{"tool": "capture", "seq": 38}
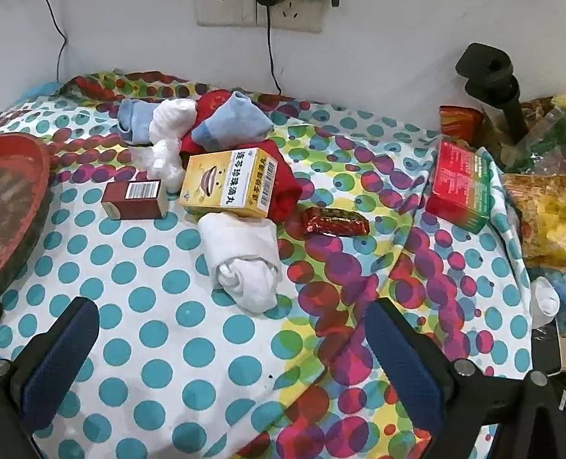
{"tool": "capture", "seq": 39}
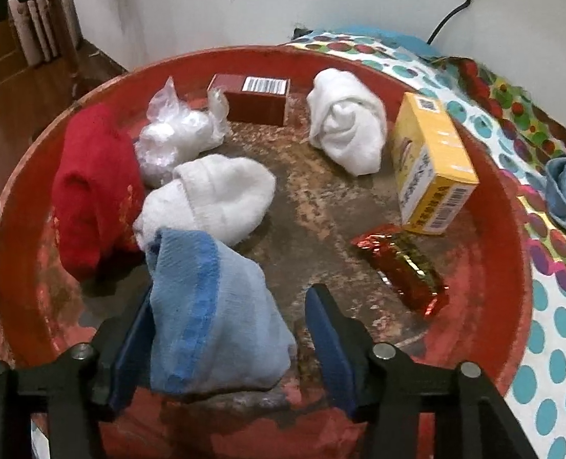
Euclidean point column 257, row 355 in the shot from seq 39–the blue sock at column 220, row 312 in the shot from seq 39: 2cm
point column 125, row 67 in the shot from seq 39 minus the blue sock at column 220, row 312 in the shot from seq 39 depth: 100cm
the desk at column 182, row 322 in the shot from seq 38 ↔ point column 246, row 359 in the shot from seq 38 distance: 6cm
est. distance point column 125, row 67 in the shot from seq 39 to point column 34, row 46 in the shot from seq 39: 146cm
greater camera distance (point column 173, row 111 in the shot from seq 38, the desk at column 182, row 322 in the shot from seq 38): point column 173, row 111 in the shot from seq 38
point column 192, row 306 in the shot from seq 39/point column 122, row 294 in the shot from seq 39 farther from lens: point column 122, row 294 in the shot from seq 39
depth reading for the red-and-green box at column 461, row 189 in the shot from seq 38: 31cm
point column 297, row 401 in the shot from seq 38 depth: 21cm
